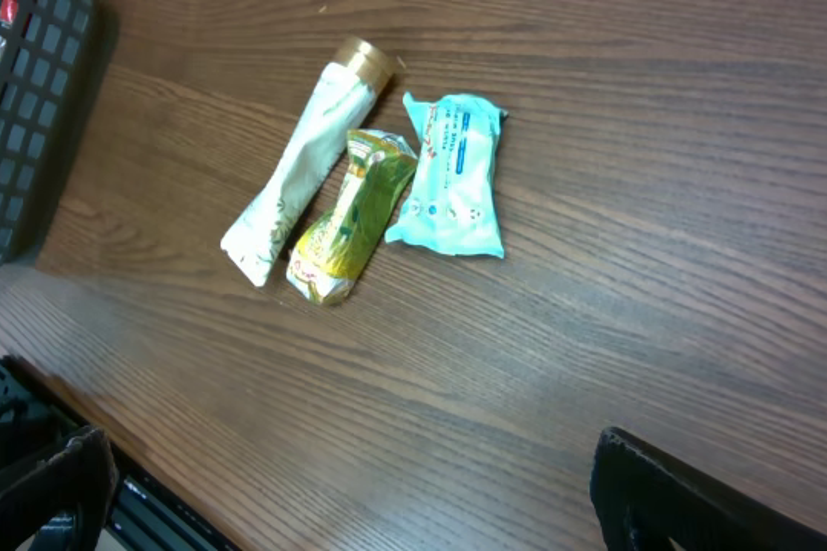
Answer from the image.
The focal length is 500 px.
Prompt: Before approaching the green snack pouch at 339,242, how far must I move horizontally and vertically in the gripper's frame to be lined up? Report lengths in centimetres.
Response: left 0.9 centimetres, down 6.2 centimetres

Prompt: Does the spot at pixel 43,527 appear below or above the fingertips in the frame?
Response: below

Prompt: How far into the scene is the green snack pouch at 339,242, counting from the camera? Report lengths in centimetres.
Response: ~37.0 centimetres

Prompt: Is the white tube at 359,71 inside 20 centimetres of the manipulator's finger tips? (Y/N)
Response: N

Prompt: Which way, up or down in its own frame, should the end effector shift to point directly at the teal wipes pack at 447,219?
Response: down

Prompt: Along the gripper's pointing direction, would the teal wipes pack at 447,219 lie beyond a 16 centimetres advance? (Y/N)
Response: Y

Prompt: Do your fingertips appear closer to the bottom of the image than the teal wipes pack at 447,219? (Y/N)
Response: Y

